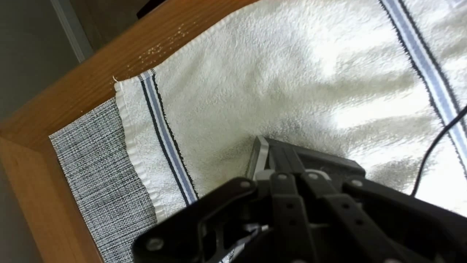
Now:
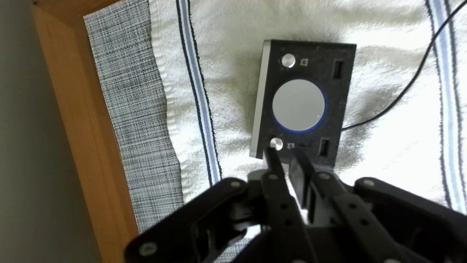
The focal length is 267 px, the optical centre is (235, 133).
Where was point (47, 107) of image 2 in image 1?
[22, 237]
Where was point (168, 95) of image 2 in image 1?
[155, 205]
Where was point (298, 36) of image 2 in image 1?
[286, 120]
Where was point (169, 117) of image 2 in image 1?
hidden
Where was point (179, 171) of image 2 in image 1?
out of view
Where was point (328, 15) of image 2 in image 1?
[312, 95]
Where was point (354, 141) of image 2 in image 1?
hidden
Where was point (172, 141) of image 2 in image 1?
hidden
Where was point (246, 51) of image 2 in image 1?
[232, 144]
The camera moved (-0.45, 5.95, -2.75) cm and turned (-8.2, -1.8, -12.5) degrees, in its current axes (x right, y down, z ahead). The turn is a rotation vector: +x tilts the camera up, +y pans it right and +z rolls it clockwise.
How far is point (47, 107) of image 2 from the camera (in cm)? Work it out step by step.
Same point in image 1: (22, 237)
Lens distortion: small
Corrected for the turn = (22, 237) rotated by (8.2, 1.8, 12.5) degrees = (29, 149)
Shift in y = 149 − 107 = 42 px
Pixels from centre = 149 − 133 = 16 px
Depth = (focal length × move down − pixels from centre × move ahead) / shift = (267 × 5.95 − 16 × (-2.75)) / 42 = (1588.65 − (-44)) / 42 = 1632.65 / 42 = 38.9 cm
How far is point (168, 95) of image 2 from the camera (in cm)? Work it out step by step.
Same point in image 1: (155, 205)
Lens distortion: small
Corrected for the turn = (155, 205) rotated by (8.2, 1.8, 12.5) degrees = (157, 148)
Shift in y = 148 − 95 = 53 px
Pixels from centre = 148 − 133 = 15 px
Depth = (focal length × move down − pixels from centre × move ahead) / shift = (267 × 5.95 − 15 × (-2.75)) / 53 = (1588.65 − (-41.25)) / 53 = 1629.9 / 53 = 30.8 cm
